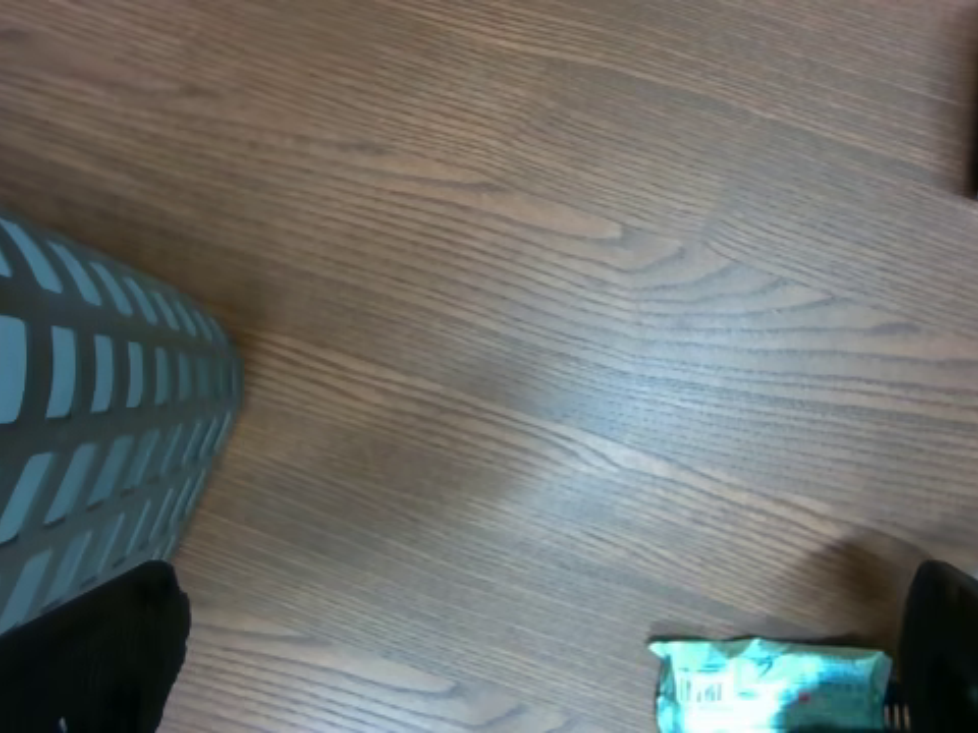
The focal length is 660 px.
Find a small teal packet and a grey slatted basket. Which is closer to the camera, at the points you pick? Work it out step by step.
Small teal packet: pixel (752, 685), depth ≈ 36.7 cm
Grey slatted basket: pixel (49, 373), depth ≈ 17.4 cm
Depths: 17.4 < 36.7
Closer: grey slatted basket
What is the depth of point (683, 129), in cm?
39.1
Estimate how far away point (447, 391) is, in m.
0.39
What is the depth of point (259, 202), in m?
0.39
